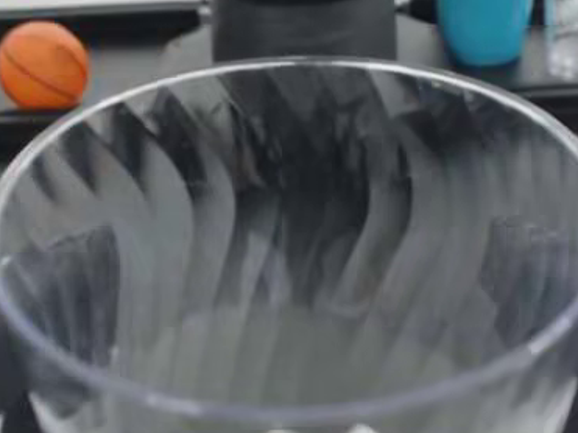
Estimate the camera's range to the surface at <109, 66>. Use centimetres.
74.2 centimeters
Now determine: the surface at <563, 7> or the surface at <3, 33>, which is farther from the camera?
The surface at <3, 33>
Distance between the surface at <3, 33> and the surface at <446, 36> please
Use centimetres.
34.7 centimeters
